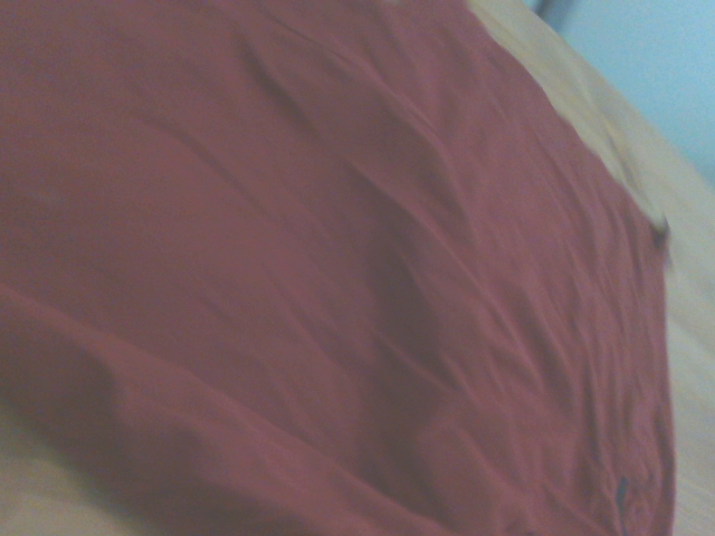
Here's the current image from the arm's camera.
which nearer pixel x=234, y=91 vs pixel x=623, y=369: pixel x=234, y=91
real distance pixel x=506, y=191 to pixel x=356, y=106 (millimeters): 120
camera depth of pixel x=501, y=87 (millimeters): 456
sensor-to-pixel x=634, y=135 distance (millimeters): 554
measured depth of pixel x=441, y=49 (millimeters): 428
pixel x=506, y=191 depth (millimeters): 419
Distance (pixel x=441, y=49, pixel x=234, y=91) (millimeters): 171
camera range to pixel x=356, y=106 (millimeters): 352
